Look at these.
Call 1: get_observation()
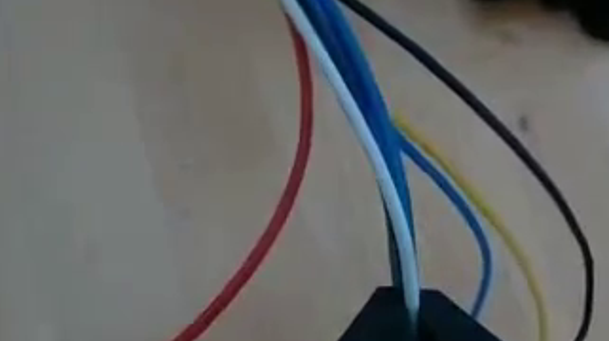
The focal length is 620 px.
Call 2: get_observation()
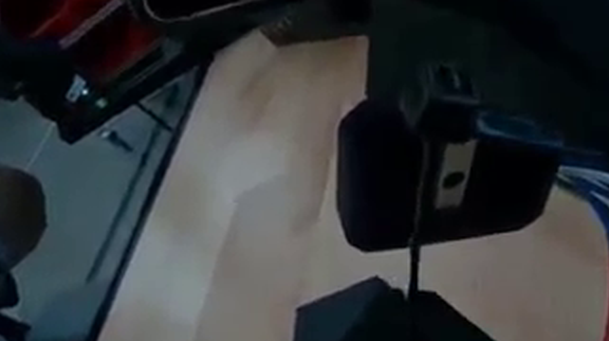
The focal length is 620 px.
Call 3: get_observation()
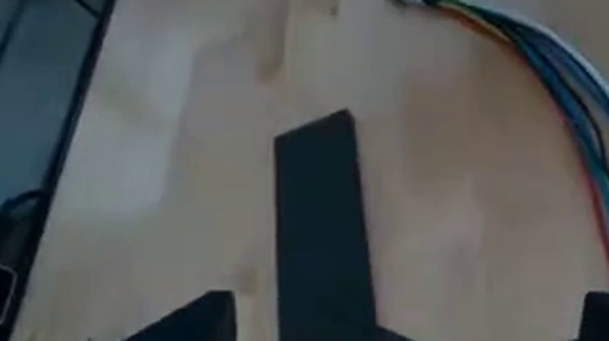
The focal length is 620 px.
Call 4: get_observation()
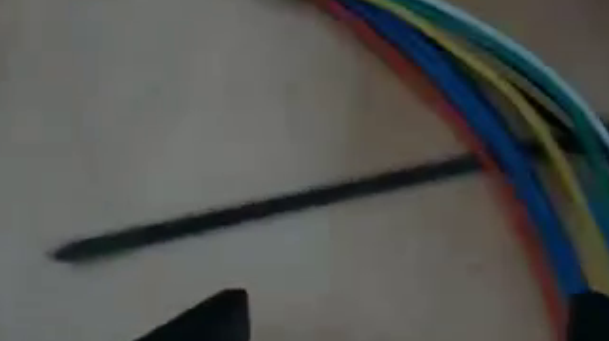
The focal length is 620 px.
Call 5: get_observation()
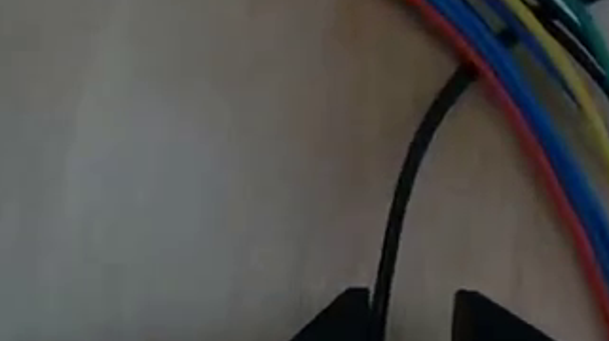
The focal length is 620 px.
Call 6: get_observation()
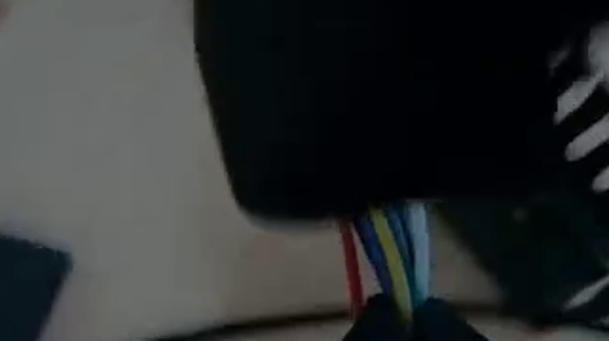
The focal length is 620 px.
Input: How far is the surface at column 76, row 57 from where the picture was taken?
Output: Looks like 173 mm.
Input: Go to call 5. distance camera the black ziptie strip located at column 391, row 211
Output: Looks like 112 mm.
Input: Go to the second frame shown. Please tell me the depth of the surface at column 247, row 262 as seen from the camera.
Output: Maybe 388 mm.
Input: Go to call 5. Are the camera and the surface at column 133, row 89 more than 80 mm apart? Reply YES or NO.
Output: YES
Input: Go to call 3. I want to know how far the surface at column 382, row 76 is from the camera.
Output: The camera is 379 mm from the surface at column 382, row 76.
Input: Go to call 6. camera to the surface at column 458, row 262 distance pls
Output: Approximately 178 mm.
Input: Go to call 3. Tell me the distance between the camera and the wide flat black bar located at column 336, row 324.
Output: It's about 301 mm away.
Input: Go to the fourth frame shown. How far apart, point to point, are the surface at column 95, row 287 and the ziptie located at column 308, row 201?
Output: My estimate is 53 mm.
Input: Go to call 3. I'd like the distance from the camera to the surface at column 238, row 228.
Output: Roughly 377 mm.
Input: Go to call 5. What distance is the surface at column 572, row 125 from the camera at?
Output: Roughly 125 mm.
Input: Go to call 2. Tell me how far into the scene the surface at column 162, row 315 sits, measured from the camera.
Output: Estimated at 420 mm.
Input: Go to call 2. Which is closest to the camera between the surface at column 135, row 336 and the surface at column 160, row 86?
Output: That's the surface at column 135, row 336.
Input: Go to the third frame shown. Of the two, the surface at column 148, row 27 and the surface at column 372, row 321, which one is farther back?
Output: The surface at column 148, row 27 is more distant.
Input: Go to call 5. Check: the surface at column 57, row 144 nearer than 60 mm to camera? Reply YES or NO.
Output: NO
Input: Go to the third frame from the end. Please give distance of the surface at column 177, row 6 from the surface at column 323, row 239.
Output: The distance is about 74 mm.
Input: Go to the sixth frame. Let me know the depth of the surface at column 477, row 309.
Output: It's 174 mm away.
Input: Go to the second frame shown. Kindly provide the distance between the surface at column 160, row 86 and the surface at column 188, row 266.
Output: Roughly 355 mm in a straight line.
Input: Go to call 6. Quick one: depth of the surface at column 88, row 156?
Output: Approximately 166 mm.
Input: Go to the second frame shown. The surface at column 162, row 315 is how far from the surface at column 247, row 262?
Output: It's about 80 mm.
